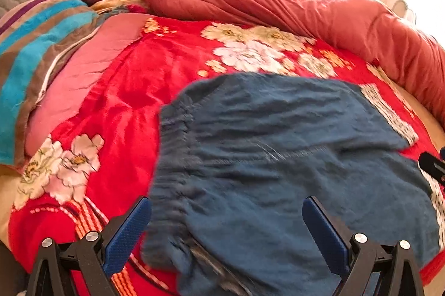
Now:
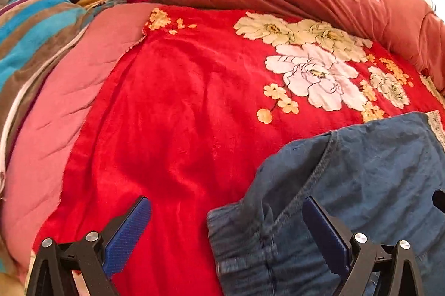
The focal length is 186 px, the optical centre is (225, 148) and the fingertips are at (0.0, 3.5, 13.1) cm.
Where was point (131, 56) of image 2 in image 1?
[131, 47]
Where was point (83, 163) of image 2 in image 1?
[97, 97]
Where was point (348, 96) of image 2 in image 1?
[266, 65]
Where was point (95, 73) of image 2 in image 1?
[106, 55]
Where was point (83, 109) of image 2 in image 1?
[99, 72]
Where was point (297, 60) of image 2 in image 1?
[236, 49]
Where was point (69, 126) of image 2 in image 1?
[89, 79]
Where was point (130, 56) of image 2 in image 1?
[130, 47]
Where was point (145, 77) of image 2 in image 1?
[140, 59]
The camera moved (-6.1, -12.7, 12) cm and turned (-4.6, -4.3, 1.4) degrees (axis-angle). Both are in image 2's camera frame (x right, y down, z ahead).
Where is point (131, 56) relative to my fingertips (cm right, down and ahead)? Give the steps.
In image 1: (131, 47)
Lens distortion: too large to triangulate
Depth by eye ≈ 24.7 cm
Right of the camera ≈ -15.2 cm
Down from the camera ≈ -14.8 cm
Offset = (right, down, depth) - fingertips = (-15.2, -14.8, 24.7) - (0.0, 3.5, 13.1) = (-15.2, -18.3, 11.6) cm
Is that point where the fingertips would close? no
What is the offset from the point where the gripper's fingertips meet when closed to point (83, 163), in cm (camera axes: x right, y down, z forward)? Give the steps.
In image 1: (97, 97)
Lens distortion: too large to triangulate
Depth by eye ≈ 15.9 cm
Right of the camera ≈ -15.4 cm
Down from the camera ≈ 1.7 cm
Offset = (right, down, depth) - fingertips = (-15.4, 1.7, 15.9) - (0.0, 3.5, 13.1) = (-15.4, -1.8, 2.8) cm
Is that point where the fingertips would close? no
